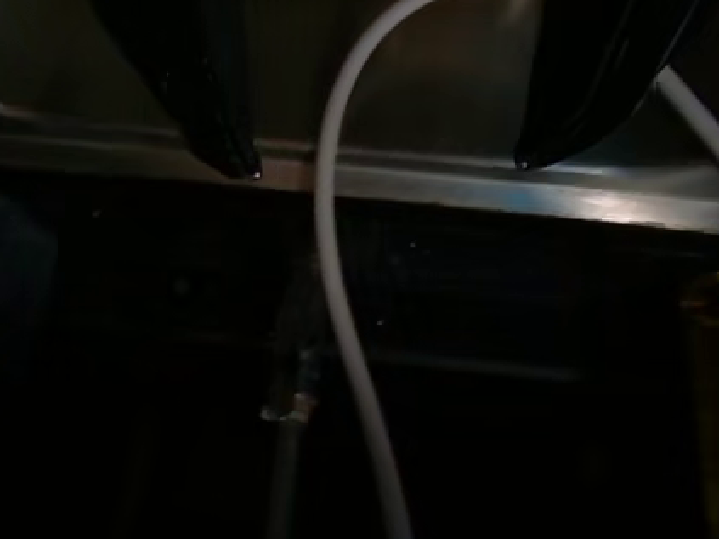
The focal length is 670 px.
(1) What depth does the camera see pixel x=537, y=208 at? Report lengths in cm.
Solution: Approximately 41.0 cm.
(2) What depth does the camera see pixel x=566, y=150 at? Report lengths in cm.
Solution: Approximately 9.3 cm.
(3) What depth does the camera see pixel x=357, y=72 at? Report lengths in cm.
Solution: Approximately 40.2 cm.
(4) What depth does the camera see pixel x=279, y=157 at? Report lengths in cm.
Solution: Approximately 41.3 cm.
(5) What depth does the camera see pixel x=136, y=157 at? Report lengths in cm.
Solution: Approximately 41.6 cm.
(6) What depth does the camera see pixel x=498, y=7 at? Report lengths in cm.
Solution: Approximately 42.3 cm.
